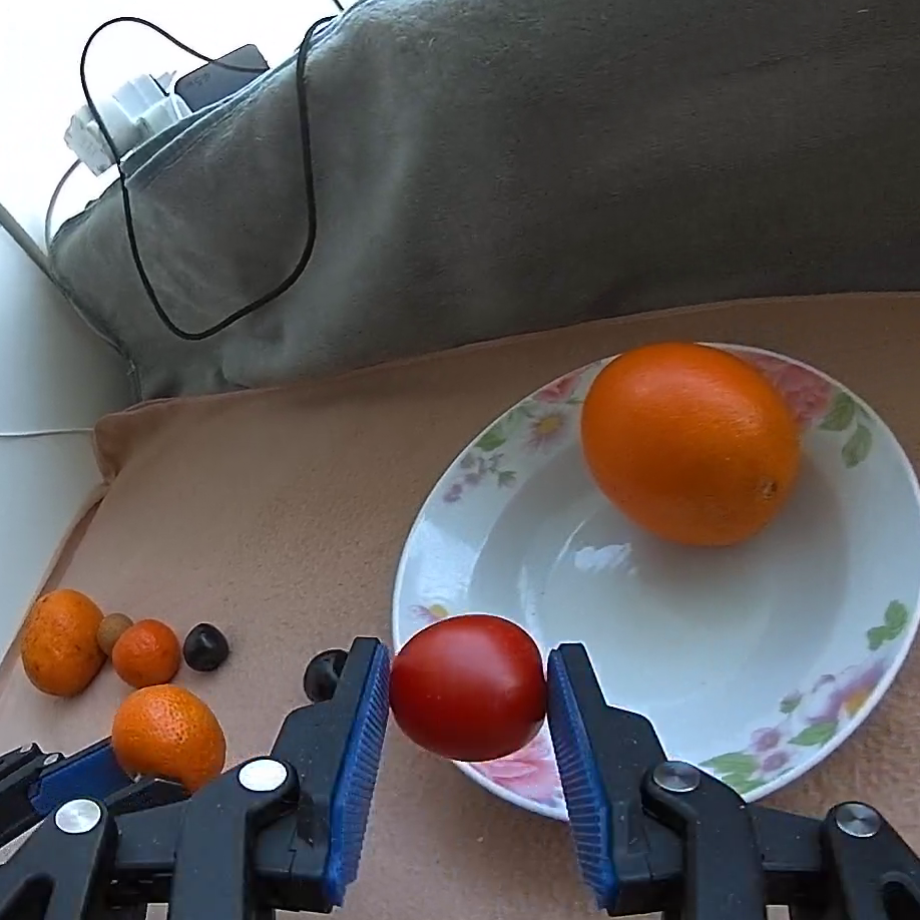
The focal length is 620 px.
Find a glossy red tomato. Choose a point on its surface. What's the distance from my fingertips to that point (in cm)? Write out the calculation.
Where the fingertips would meet: pixel (465, 674), depth: about 12.9 cm
Glossy red tomato: pixel (470, 676), depth: about 11.8 cm
Ahead = object depth - fingertip depth = 11.8 - 12.9 = -1.1 cm
Right of the fingertips: about 0.1 cm
Down from the fingertips: about -0.3 cm
Distance = sqrt(ahead^2 + right^2 + down^2) = sqrt((-1.1)^2 + 0.1^2 + (-0.3)^2) = 1.1 cm
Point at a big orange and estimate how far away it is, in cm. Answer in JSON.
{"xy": [694, 446], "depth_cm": 16.6}
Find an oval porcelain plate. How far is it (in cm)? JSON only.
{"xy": [760, 649], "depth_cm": 17.1}
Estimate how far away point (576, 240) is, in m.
0.243
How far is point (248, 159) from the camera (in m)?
0.266
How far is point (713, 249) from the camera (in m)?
0.230
